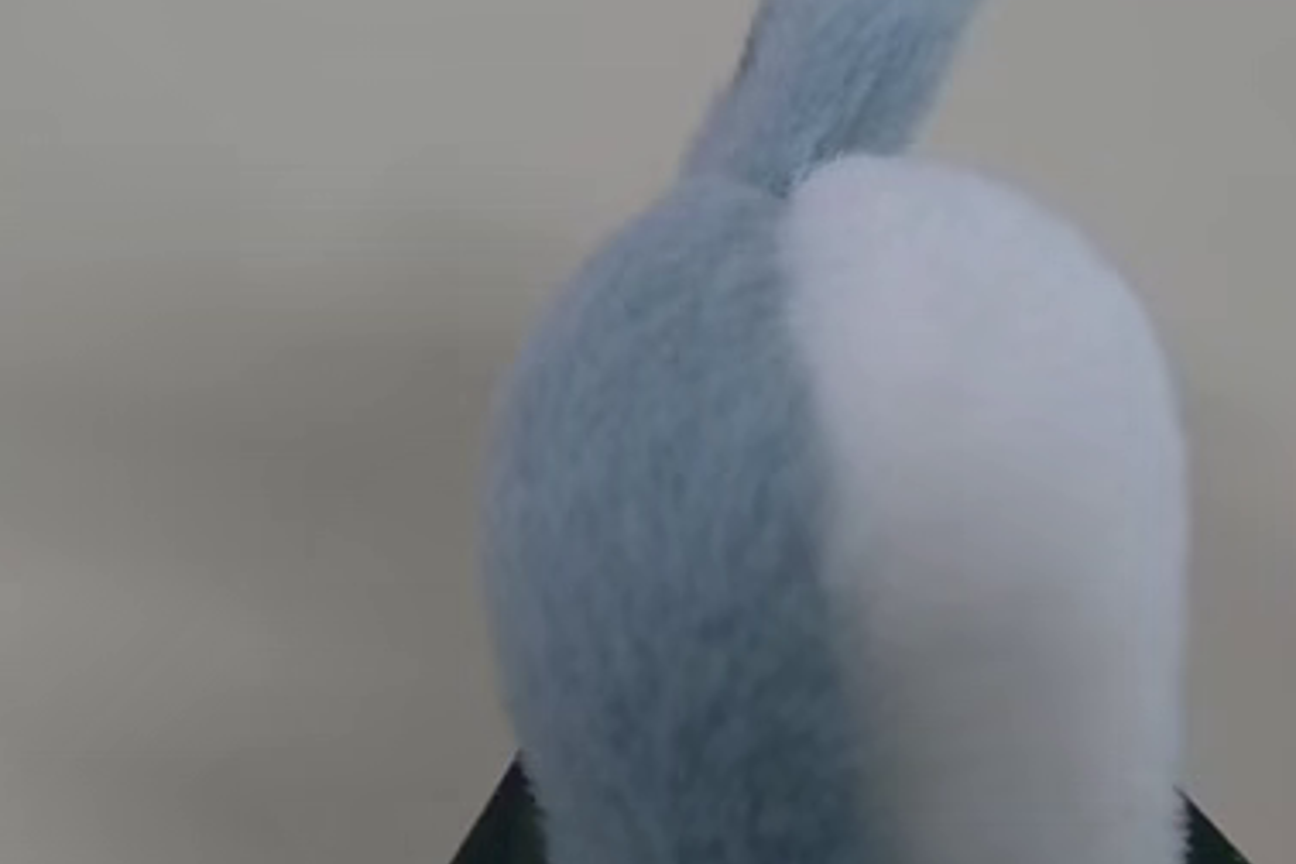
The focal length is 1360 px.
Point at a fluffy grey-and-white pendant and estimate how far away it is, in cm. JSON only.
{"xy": [848, 632], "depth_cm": 5.8}
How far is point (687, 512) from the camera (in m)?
0.060
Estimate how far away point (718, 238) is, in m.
0.066
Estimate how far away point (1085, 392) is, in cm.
6.4
